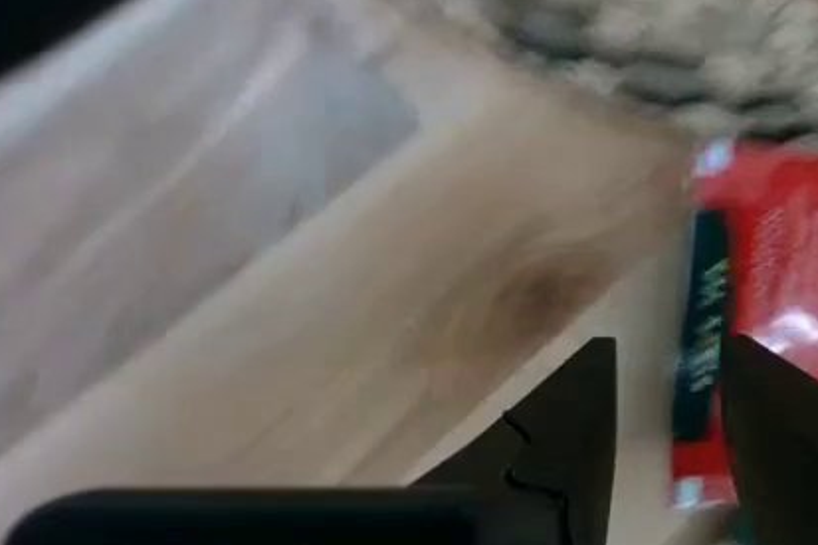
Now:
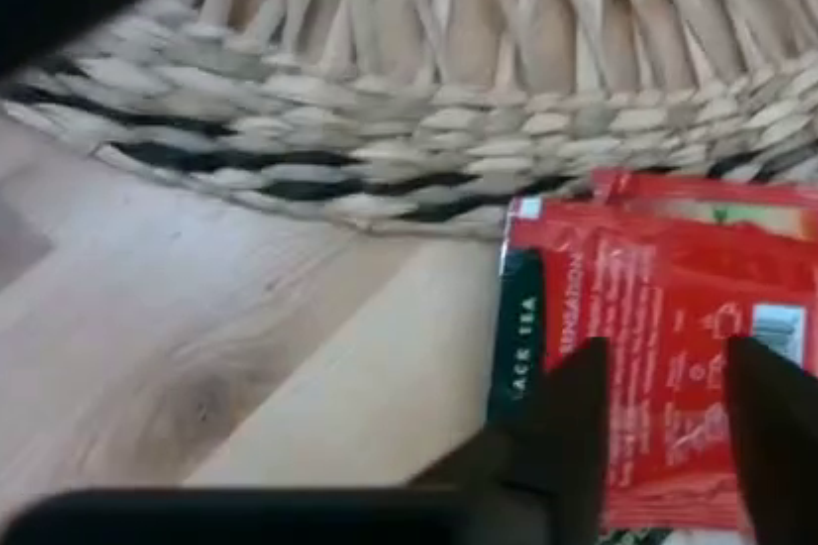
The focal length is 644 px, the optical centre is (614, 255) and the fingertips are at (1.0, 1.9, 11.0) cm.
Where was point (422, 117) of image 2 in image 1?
[769, 33]
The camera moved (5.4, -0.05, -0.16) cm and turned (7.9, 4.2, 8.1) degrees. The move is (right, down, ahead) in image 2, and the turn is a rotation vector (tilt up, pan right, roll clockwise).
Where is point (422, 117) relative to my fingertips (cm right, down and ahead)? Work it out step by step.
In image 1: (769, 33)
Lens distortion: small
Without the rotation = (769, 33) rotated by (-7.9, -4.2, -8.1) degrees = (690, 115)
Disparity in x = 690 - 422 = 268 px
Pixels from centre = 690 - 614 = 76 px
Depth = (focal length * move right - pixels from centre * move ahead) / disparity = (644 * 5.4 - 76 * (-0.16)) / 268 = (3477.6 - (-12.16)) / 268 = 3489.76 / 268 = 13.0 cm
Right of the camera = (x - centre x) * depth / focal length = (422 - 614) * 13.0 / 644 = -3.9 cm
Down from the camera = (y - centre y) * depth / focal length = (117 - 255) * 13.0 / 644 = -2.8 cm
Offset = (right, down, depth) - fingertips = (-3.9, -2.8, 13.0) - (1.0, 1.9, 11.0) = (-4.9, -4.7, 2.0) cm
Between the fingers? no
